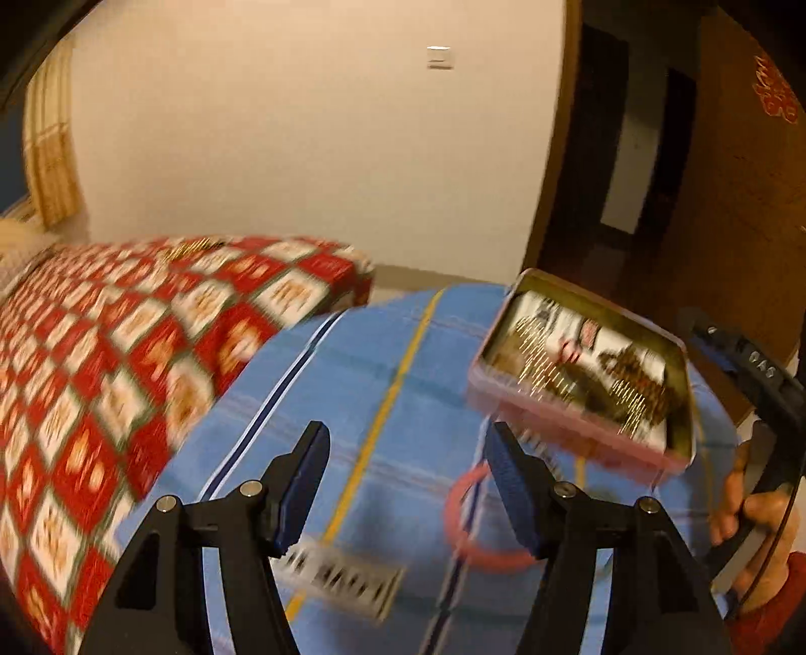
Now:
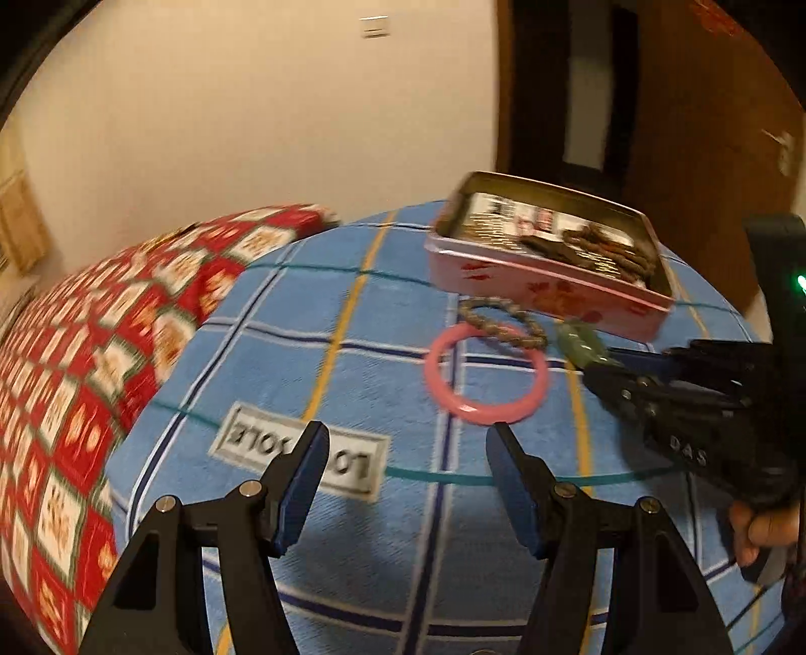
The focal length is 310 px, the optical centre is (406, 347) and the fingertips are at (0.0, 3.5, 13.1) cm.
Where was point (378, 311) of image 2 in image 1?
[407, 433]
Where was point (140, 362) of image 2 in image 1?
[151, 409]
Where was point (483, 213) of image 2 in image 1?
[529, 319]
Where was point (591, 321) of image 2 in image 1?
[610, 466]
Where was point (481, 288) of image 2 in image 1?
[513, 419]
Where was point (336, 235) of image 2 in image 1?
[373, 318]
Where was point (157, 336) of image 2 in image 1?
[170, 387]
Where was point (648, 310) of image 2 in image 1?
[663, 470]
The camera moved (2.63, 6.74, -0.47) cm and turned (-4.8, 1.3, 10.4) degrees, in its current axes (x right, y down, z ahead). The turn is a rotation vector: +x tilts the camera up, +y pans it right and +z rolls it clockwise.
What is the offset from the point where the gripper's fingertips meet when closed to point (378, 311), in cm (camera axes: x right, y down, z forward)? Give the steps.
Match in image 1: (407, 433)
Lens distortion: small
Corrected for the turn = (407, 433) rotated by (4.8, -1.3, -10.4) degrees = (413, 405)
Disparity in y = 405 - 311 = 94 px
Pixels from centre = 405 - 347 = 58 px
Depth = (focal length * move down - pixels from centre * move ahead) / disparity = (310 * 6.74 - 58 * (-0.47)) / 94 = (2089.4 - (-27.26)) / 94 = 2116.66 / 94 = 22.5 cm
Right of the camera = (x - centre x) * depth / focal length = (378 - 406) * 22.5 / 310 = -2.0 cm
Down from the camera = (y - centre y) * depth / focal length = (311 - 347) * 22.5 / 310 = -2.6 cm
Offset = (right, down, depth) - fingertips = (-2.0, -2.6, 22.5) - (0.0, 3.5, 13.1) = (-2.0, -6.1, 9.4) cm
If I closed now, would that point be between the fingertips? no
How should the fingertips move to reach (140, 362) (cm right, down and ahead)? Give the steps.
Match in image 1: (151, 409)
Lens distortion: too large to triangulate
Depth by eye ~ 21.0 cm
Right of the camera ~ -24.8 cm
Down from the camera ~ 1.4 cm
Offset = (right, down, depth) - fingertips = (-24.8, 1.4, 21.0) - (0.0, 3.5, 13.1) = (-24.8, -2.1, 7.9) cm
If I closed now, would that point be between the fingertips? no
